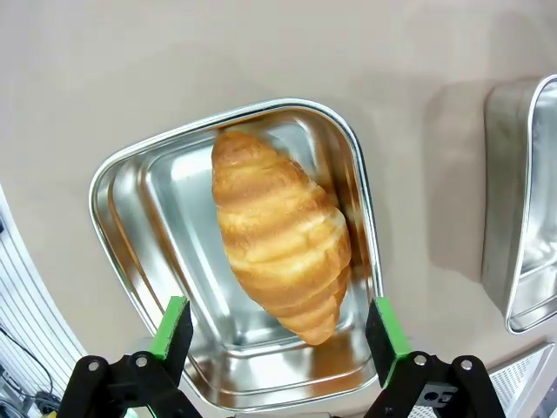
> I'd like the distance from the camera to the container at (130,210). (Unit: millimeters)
I'd say 161 millimeters.
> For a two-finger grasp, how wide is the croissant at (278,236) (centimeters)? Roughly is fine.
I'd say 7 centimeters.
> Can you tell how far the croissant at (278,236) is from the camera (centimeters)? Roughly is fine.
Its depth is about 15 centimeters.
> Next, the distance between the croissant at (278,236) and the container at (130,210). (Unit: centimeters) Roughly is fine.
Close to 8 centimeters.
